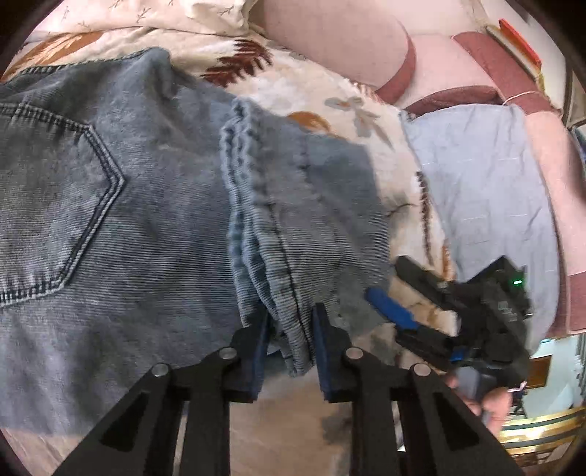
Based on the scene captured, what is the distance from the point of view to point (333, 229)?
0.496 ft

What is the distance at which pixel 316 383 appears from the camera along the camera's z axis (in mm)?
148

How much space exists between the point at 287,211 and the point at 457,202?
46.0 centimetres

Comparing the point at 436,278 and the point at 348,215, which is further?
the point at 348,215

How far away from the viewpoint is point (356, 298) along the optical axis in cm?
16.8

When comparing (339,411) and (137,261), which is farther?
(339,411)

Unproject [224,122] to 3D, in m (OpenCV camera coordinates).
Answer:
(-0.047, -0.093, 0.140)

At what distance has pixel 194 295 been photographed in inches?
4.19

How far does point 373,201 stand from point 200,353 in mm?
181

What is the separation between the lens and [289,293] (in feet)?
0.356

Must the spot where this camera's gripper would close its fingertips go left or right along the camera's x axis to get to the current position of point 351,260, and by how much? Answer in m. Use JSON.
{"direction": "right", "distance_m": 0.046}

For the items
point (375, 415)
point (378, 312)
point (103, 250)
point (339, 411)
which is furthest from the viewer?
point (378, 312)

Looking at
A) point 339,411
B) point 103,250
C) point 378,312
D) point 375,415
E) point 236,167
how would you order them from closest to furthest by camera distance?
1. point 375,415
2. point 103,250
3. point 236,167
4. point 339,411
5. point 378,312

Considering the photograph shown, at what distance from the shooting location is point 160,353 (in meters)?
0.091

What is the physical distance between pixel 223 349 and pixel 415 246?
30.3 cm

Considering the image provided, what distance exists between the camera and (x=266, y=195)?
12.0 cm

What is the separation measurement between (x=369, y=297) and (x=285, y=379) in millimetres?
98

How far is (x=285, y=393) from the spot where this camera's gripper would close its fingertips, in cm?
6.4

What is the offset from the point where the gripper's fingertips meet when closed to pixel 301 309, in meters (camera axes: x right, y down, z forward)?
(0.006, -0.005, -0.020)

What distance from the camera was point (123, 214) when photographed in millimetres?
86

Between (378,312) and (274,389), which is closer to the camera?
(274,389)

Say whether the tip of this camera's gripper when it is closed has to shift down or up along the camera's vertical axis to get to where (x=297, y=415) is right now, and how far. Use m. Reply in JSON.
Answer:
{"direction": "down", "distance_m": 0.086}

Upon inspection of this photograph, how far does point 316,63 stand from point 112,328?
1.468 ft

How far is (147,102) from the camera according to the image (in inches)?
3.93

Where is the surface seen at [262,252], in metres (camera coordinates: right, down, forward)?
(-0.013, 0.001, 0.107)

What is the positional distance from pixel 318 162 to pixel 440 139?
43.0 centimetres

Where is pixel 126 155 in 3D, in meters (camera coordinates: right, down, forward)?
(-0.088, -0.051, 0.089)
